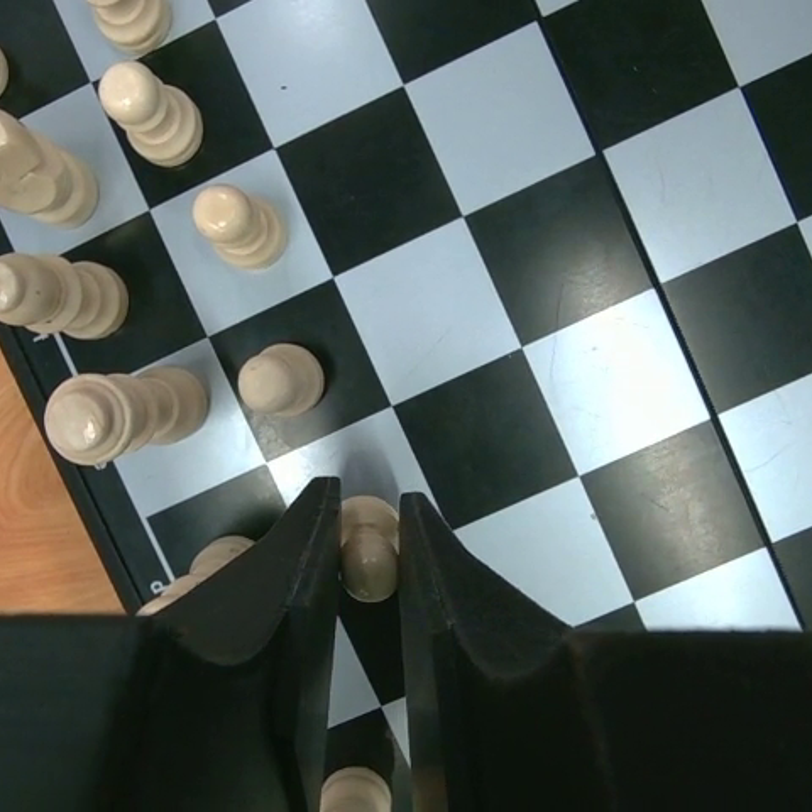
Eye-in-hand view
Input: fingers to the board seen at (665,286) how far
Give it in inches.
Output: roughly 3.2 in
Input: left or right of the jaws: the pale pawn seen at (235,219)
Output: left
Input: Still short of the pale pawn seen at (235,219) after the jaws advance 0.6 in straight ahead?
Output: yep
